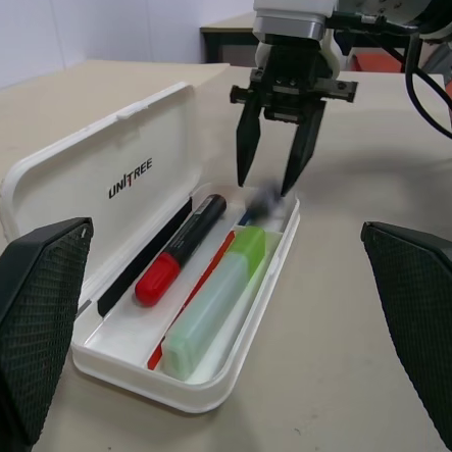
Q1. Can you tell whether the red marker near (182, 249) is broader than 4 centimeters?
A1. No

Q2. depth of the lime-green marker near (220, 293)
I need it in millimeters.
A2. 222 millimeters

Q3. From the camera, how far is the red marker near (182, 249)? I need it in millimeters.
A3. 267 millimeters

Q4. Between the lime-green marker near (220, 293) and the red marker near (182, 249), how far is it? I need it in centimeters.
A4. 5.4 centimeters

